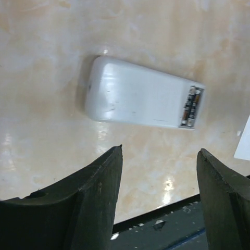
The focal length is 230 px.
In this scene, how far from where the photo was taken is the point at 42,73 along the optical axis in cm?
17.9

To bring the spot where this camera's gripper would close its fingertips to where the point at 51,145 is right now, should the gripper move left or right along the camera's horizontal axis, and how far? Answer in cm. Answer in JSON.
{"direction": "left", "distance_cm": 8.3}

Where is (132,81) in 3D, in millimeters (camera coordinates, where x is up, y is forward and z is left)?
(37, 196, -7)

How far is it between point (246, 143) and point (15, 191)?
20.3cm

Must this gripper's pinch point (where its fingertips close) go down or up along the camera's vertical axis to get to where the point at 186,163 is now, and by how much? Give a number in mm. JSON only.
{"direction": "down", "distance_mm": 31}

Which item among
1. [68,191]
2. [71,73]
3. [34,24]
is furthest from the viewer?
[71,73]

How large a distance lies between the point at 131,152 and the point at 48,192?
6.33 inches

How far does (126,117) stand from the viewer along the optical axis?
0.20 meters

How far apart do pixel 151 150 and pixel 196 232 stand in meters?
0.18

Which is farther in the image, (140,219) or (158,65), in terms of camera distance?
(140,219)

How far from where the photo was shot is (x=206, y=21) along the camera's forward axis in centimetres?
23.5

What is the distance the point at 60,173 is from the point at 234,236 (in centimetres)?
17.0

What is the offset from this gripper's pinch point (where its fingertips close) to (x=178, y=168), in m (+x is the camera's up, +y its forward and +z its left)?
(-0.036, 0.134, -0.047)

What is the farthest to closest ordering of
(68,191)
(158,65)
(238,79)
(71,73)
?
1. (238,79)
2. (158,65)
3. (71,73)
4. (68,191)

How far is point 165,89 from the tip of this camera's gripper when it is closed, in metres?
0.09

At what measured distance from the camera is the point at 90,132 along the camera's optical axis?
8.32 inches

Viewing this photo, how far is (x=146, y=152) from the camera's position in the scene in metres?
0.25

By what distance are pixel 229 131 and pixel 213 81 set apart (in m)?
0.09

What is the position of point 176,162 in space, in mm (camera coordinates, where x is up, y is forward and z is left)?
(-47, 276, -65)

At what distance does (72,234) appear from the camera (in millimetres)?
65

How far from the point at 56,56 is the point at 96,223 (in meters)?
0.13

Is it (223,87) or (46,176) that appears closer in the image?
(46,176)

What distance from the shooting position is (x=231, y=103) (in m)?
0.29

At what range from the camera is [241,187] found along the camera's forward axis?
0.08m

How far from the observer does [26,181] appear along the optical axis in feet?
0.65

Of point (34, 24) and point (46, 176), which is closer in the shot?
point (34, 24)

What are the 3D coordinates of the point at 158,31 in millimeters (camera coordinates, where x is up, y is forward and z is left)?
(90, 212, -33)
